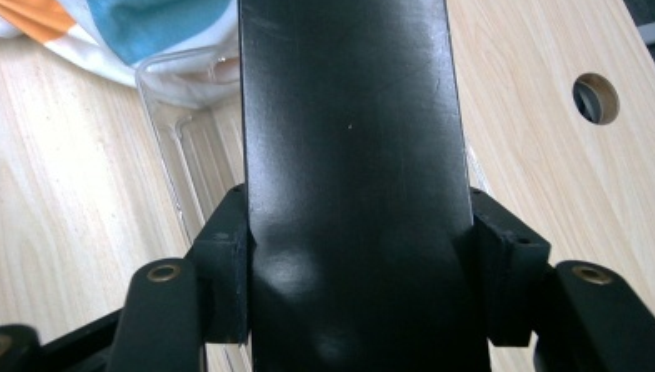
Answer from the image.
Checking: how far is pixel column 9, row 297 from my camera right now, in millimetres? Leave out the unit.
207

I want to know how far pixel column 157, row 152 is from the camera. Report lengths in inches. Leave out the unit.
9.4

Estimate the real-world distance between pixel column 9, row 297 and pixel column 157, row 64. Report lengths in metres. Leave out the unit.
0.162

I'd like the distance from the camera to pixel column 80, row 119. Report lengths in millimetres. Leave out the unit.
232

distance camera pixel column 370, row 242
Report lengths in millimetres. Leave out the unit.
79

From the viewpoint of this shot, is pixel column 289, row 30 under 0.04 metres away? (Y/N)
N

